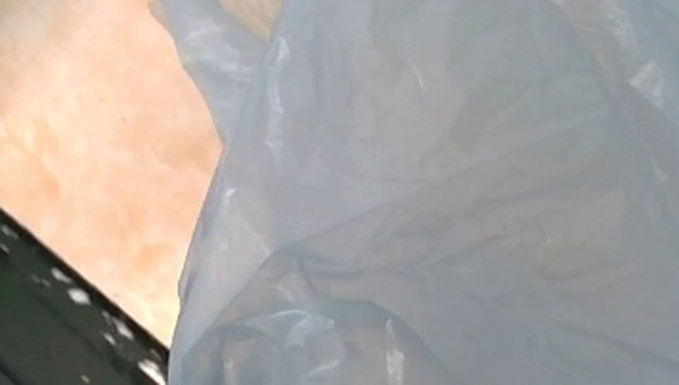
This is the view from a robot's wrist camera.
Roughly how much farther back than the trash bag at (630, 179) is point (188, 92) in centimeters? Around 15.7 cm, I think.
How far does point (43, 12) lie from the point of view of this shot in centimeters? I'd say 46.1 cm.
Please tell me the depth of point (108, 129) as seen from the camera. Report lengths in centimeters. Maybe 42.7 cm.
Is point (10, 67) nearer the camera than point (157, 376) is? Nope
Does point (81, 92) sit beyond the 18 cm mark from the camera? Yep
How far from the camera would you say point (31, 4) is in centimeters? That's 46.6 cm.
what's the real distance point (108, 129) to the trash bag at (630, 179)
Report lengths in centimeters. Approximately 27.0 cm.
